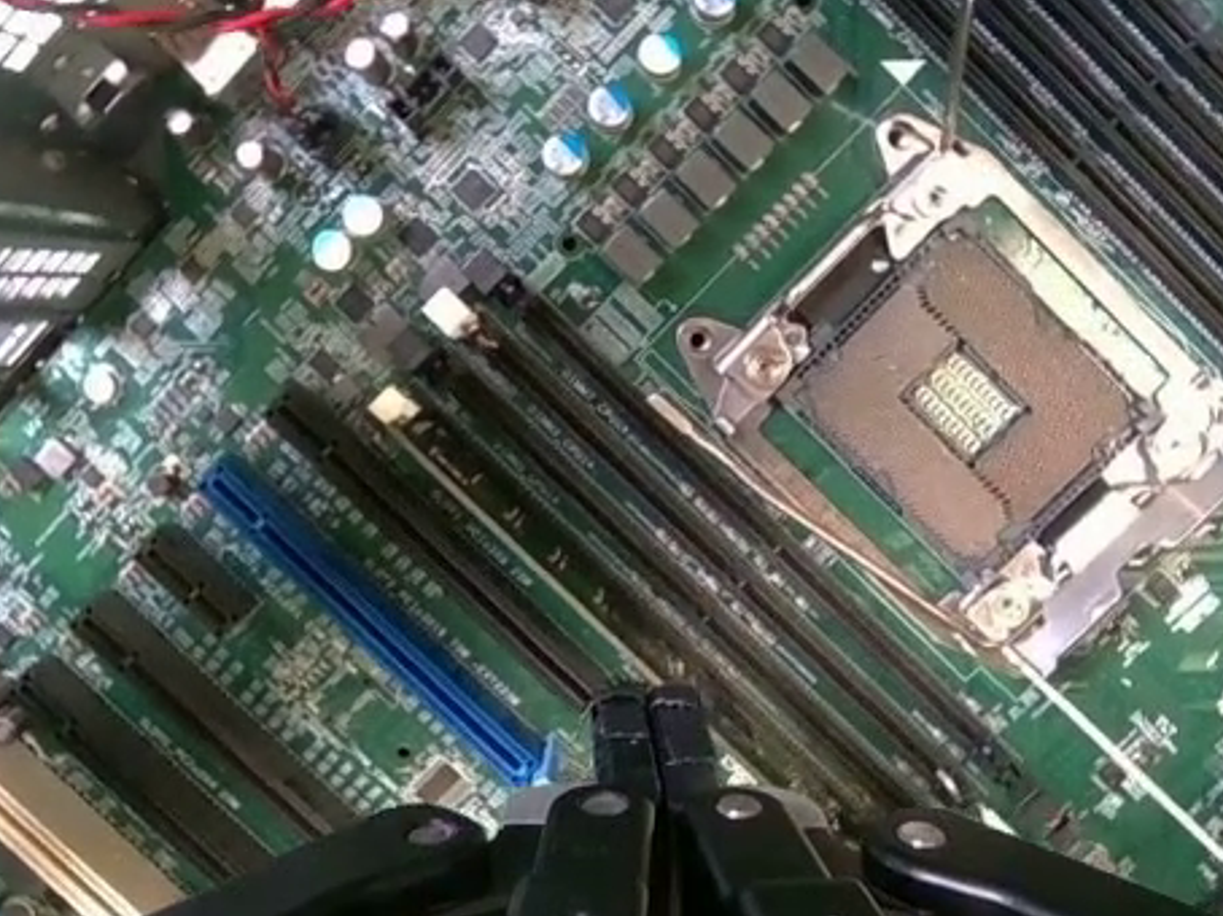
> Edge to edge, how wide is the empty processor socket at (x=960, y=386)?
Around 2.2 in.
